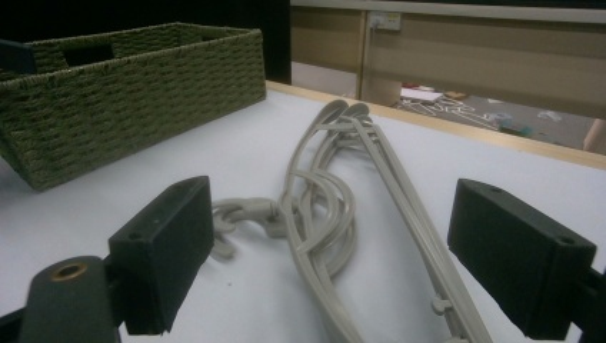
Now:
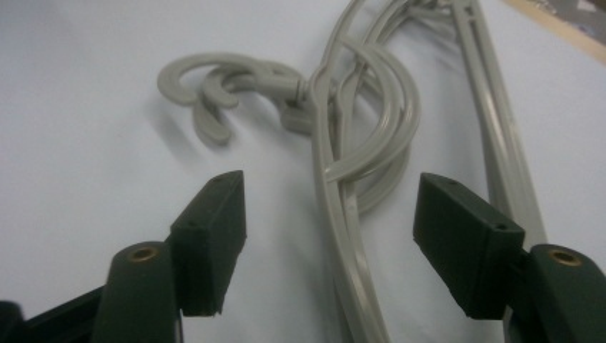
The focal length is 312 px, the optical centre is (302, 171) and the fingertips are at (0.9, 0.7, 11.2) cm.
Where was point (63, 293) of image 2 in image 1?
out of view
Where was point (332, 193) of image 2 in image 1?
[304, 261]
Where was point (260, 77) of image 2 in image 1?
[246, 207]
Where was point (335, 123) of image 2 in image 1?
[301, 224]
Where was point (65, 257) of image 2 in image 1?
out of view
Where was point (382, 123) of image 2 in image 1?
[329, 212]
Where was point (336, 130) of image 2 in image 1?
[303, 227]
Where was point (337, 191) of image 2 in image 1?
[308, 260]
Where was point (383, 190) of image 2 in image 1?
[342, 258]
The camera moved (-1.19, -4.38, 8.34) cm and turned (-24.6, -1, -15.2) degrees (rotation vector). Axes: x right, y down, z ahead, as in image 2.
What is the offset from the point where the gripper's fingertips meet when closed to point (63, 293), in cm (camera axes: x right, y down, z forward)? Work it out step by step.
In image 1: out of view, so can't triangulate
Estimated depth ≈ 13.4 cm
Right of the camera = (x - centre x) · depth / focal length = (63 - 302) · 13.4 / 312 = -10.3 cm
Down from the camera = (y - centre y) · depth / focal length = (293 - 171) · 13.4 / 312 = 5.2 cm
Offset = (right, down, depth) - fingertips = (-10.3, 5.2, 13.4) - (0.9, 0.7, 11.2) = (-11.2, 4.5, 2.2) cm
Would the fingertips close on that exact spot? no
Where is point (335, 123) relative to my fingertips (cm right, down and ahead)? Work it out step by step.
In image 1: (301, 224)
Lens distortion: small
With the camera's turn undone = (301, 224) rotated by (24.6, 1, 15.2) degrees = (311, 88)
Parallax in y = 88 - 123 = -35 px
Pixels from centre = 88 - 171 = -83 px
Depth = (focal length · move down - pixels from centre · move ahead) / parallax = (312 · (-4.38) - (-83) · 8.34) / (-35) = (-1366.56 - (-692.22)) / (-35) = -674.34 / (-35) = 19.3 cm
Right of the camera = (x - centre x) · depth / focal length = (335 - 302) · 19.3 / 312 = 2.0 cm
Down from the camera = (y - centre y) · depth / focal length = (123 - 171) · 19.3 / 312 = -3.0 cm
Offset = (right, down, depth) - fingertips = (2.0, -3.0, 19.3) - (0.9, 0.7, 11.2) = (1.1, -3.7, 8.1) cm
Would the fingertips close on that exact spot? no
